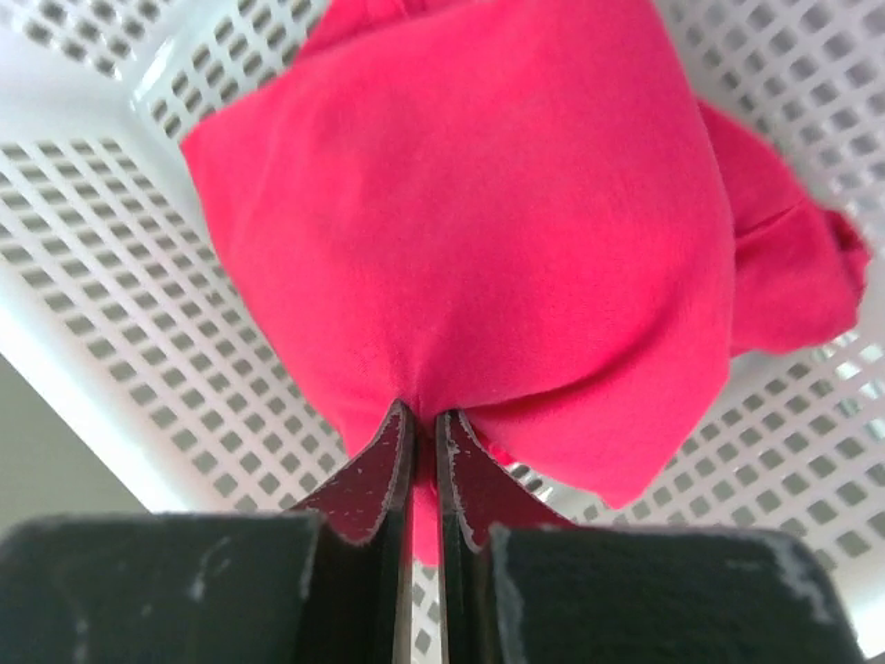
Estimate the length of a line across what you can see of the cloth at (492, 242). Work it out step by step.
True span: about 15.2 cm
Endpoints: (304, 393), (689, 86)
Span in the image = sqrt((689 - 304)^2 + (393 - 86)^2) = 492 px
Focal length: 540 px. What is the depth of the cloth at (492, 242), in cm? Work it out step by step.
Distance = focal length * true span / span in the image = 540 * 15.2 / 492 = 16.7 cm
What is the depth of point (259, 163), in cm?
19.9
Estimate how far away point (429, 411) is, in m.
0.132
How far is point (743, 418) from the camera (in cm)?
21.5
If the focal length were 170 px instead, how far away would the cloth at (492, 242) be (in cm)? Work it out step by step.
Distance = focal length * true span / span in the image = 170 * 15.2 / 492 = 5.3 cm
